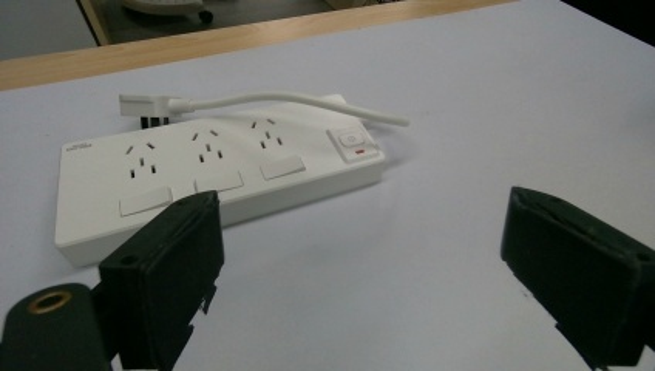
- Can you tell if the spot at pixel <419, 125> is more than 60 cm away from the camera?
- No.
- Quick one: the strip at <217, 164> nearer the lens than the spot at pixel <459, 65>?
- Yes.
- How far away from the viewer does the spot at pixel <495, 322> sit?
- Roughly 8.1 in.
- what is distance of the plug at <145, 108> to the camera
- Roughly 9.7 in from the viewpoint.
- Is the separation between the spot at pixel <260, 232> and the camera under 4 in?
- No.
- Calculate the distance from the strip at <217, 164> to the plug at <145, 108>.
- About 2.9 in, straight-line.
